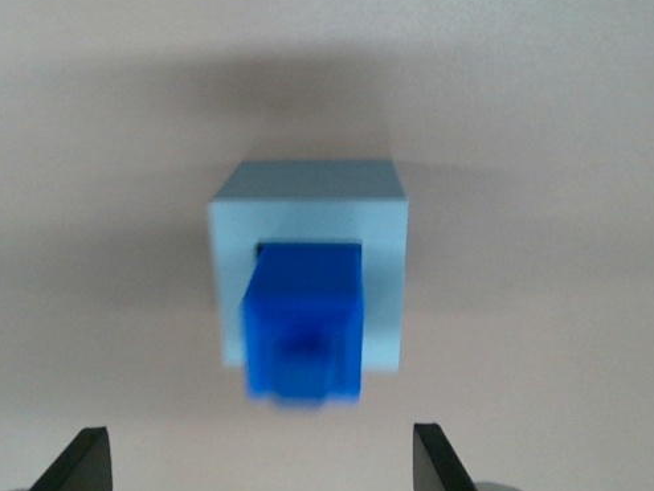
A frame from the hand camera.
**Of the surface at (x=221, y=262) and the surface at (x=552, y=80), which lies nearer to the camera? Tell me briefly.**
The surface at (x=221, y=262), by the look of it.

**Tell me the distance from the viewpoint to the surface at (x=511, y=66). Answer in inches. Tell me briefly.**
Depth: 11.1 inches.

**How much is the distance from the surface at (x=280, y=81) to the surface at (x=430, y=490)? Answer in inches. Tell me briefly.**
Looks like 9.1 inches.

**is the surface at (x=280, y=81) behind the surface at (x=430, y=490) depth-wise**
Yes

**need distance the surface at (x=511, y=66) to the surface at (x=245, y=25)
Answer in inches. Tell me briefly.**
Looks like 5.8 inches.

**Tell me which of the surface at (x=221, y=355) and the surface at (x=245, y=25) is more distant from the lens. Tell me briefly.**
The surface at (x=221, y=355).

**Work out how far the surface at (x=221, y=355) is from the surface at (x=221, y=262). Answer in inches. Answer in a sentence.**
It's about 5.3 inches.

